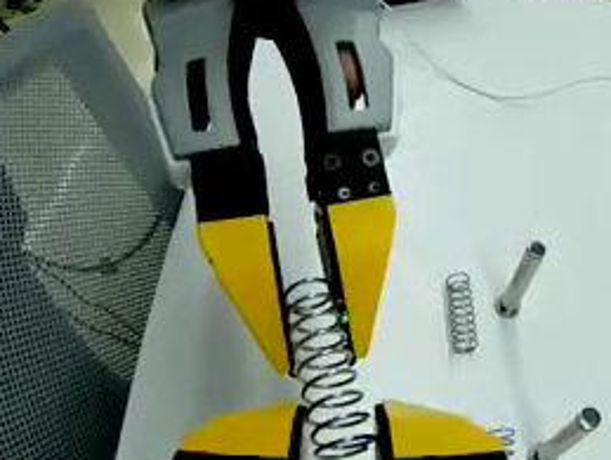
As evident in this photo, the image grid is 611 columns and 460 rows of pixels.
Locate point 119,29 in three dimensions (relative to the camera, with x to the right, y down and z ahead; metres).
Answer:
(-0.996, -1.016, 2.323)

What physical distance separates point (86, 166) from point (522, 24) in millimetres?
594

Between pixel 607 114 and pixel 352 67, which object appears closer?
pixel 352 67

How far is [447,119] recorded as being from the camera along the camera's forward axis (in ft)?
1.444

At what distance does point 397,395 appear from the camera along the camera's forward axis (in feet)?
0.849

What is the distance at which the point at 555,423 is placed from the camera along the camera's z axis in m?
0.241

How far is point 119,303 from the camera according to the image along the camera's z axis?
0.356 metres

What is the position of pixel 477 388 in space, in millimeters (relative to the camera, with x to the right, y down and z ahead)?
(95, 92, 260)

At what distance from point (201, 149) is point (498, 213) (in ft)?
0.897

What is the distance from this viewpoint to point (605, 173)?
388 millimetres

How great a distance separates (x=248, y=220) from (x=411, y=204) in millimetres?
238

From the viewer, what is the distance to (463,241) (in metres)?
0.337

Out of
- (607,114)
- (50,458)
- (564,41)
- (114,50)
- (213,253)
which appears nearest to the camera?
(213,253)

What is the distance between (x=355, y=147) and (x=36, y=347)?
0.804 feet

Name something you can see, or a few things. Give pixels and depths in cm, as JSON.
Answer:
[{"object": "loose spring", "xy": [458, 310], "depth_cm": 29.1}]

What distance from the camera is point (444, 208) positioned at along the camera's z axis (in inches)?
14.16

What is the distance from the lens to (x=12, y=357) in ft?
0.828

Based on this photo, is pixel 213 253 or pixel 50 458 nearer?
pixel 213 253
